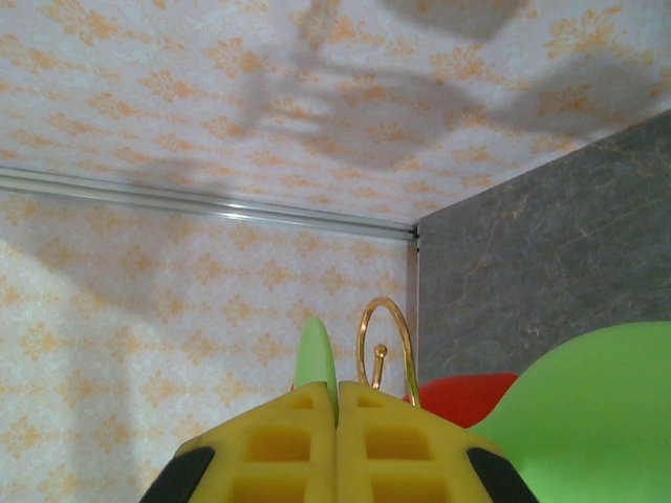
the spot at pixel (150, 464) vs the spot at pixel (608, 153) farther: the spot at pixel (150, 464)
more distant of the spot at pixel (463, 66) / the spot at pixel (356, 170): the spot at pixel (356, 170)
depth of the spot at pixel (541, 83): 37.8 cm
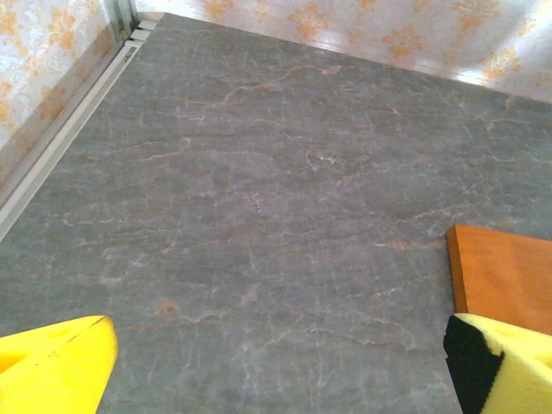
the spot at pixel (138, 83) vs the spot at pixel (87, 266) farther: the spot at pixel (138, 83)
more distant of the spot at pixel (272, 28) / the spot at pixel (163, 90): the spot at pixel (272, 28)
depth of the spot at pixel (323, 82): 48.4 cm
